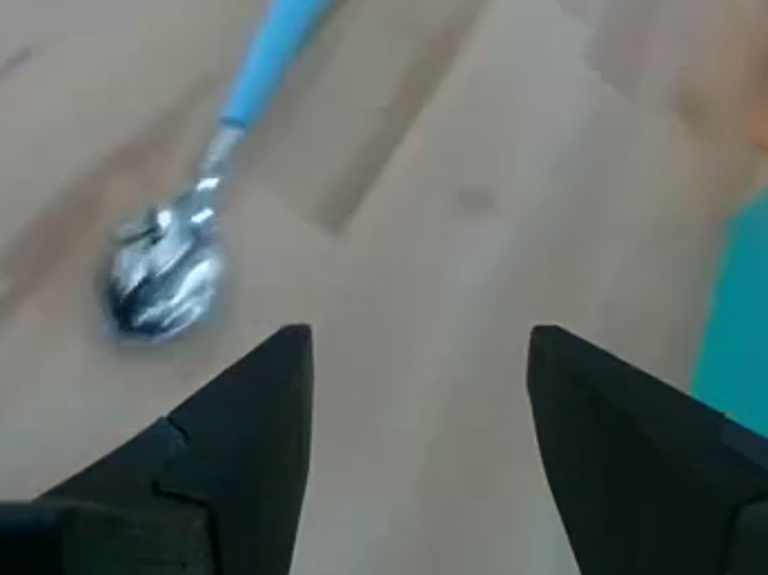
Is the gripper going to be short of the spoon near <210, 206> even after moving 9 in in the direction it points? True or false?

false

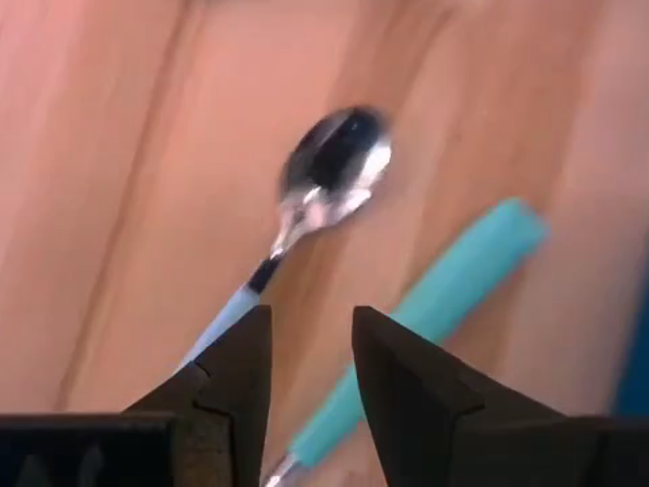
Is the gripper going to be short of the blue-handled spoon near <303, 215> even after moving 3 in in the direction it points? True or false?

false

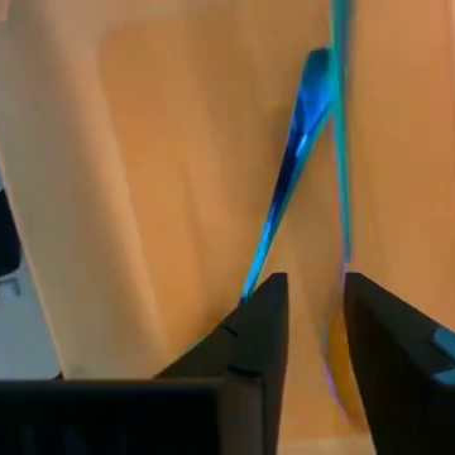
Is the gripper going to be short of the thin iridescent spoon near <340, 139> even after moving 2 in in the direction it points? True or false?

true

